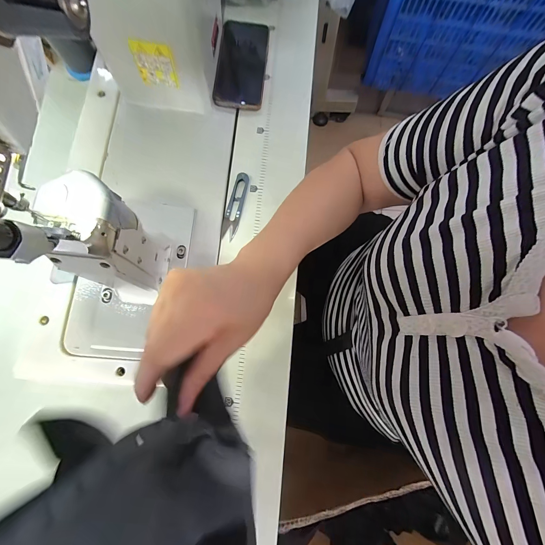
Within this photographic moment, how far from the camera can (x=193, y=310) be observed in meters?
0.175

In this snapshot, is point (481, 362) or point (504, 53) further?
point (504, 53)

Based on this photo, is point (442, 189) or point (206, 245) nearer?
point (442, 189)

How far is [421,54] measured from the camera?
1.017 metres

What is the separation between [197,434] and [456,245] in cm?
26.4

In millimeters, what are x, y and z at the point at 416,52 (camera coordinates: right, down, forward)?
(537, -824, 1016)

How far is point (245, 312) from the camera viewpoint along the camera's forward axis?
0.201m

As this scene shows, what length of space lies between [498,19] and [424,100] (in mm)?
348

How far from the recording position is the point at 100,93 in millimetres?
413

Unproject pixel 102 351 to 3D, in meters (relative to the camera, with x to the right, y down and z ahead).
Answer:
(-0.215, 0.100, 0.344)

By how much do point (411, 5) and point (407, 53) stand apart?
169 millimetres

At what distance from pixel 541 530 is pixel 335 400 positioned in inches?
19.89

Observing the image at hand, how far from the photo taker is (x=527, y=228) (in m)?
0.167

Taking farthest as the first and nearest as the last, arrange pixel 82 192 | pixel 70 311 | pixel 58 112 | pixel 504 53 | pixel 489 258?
1. pixel 504 53
2. pixel 58 112
3. pixel 70 311
4. pixel 82 192
5. pixel 489 258

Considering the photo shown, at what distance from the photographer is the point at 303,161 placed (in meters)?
0.404

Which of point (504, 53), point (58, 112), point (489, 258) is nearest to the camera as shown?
point (489, 258)

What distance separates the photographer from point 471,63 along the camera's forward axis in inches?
40.57

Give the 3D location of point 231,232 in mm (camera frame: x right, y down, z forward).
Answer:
(-59, -59, 394)

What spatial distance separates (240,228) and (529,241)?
30.9cm

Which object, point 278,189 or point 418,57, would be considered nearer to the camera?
point 278,189

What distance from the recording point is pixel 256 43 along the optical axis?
1.615 feet

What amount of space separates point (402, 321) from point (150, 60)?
0.420m

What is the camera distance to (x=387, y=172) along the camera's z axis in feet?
0.922
